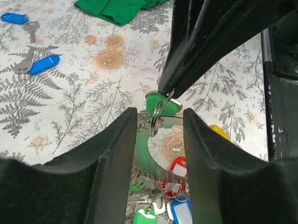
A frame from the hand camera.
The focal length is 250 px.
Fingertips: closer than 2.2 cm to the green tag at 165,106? yes
